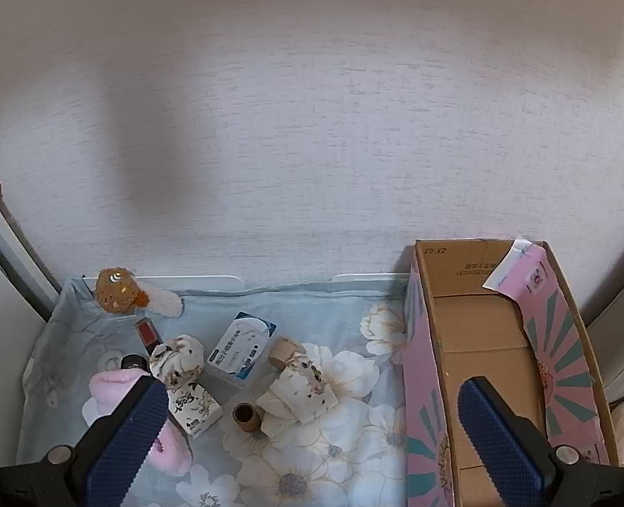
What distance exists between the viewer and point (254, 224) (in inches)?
14.76

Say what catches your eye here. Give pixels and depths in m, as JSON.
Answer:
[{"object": "small printed carton", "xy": [196, 410], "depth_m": 0.322}, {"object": "brown plush toy", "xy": [117, 292], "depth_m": 0.397}, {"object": "brown tube", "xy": [246, 418], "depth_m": 0.320}, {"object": "white textured wall", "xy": [311, 123], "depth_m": 0.302}, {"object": "cork stopper", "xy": [283, 351], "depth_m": 0.367}, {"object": "open box", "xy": [424, 404], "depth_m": 0.270}]

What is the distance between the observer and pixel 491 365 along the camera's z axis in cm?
34.2

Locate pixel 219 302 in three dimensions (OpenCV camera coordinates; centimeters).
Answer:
(-12.1, 6.3, 43.9)

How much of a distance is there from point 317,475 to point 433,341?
170 millimetres

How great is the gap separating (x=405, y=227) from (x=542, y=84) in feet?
0.723

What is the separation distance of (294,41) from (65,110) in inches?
9.29

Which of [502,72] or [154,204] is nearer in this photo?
[502,72]

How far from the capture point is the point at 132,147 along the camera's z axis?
0.988 ft

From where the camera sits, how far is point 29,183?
317 millimetres

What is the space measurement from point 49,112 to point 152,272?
24.2 centimetres

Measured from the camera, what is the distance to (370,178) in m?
0.336

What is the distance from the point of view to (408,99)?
0.923 ft

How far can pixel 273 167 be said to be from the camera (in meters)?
0.333

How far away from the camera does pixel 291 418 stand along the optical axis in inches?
12.84

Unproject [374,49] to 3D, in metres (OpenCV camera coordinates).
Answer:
(0.053, -0.174, 0.254)
